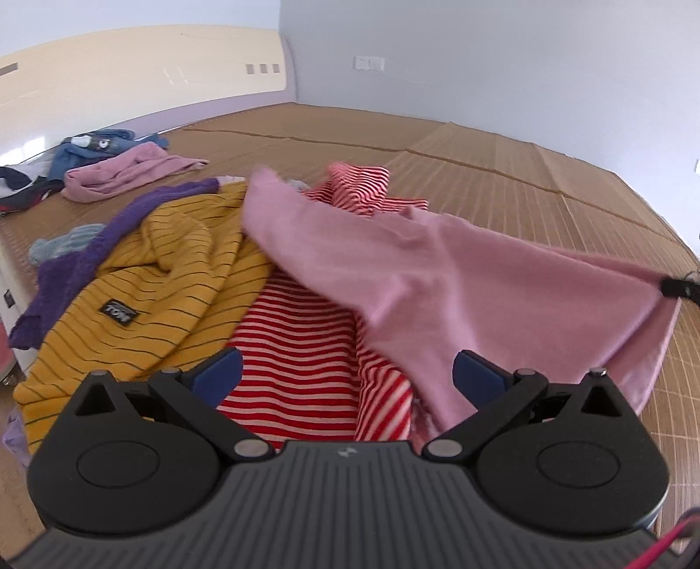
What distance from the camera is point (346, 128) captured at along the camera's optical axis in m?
1.173

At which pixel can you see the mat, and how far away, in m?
(525,175), 0.841 m

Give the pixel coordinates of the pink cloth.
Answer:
(438, 272)

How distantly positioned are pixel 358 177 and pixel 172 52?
126.1 cm

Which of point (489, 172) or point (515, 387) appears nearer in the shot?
point (515, 387)

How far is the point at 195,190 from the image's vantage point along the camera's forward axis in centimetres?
48.0

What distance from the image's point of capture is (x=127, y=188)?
60.3 cm

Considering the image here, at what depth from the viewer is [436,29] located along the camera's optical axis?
1.356 metres

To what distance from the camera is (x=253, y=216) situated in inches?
14.37

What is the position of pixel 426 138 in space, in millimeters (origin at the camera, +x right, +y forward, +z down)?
(277, 1094, -486)

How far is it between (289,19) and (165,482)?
7.637ft

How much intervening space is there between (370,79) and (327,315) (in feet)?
5.988

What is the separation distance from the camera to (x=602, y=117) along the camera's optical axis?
3.912 ft

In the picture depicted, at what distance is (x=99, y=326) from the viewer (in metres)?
0.225

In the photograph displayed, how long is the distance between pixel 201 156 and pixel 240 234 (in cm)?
60.8

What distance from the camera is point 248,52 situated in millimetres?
1448

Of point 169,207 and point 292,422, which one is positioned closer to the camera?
point 292,422

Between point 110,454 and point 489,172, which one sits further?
point 489,172

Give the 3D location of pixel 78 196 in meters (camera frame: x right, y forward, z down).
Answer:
(-0.623, 0.540, -0.175)
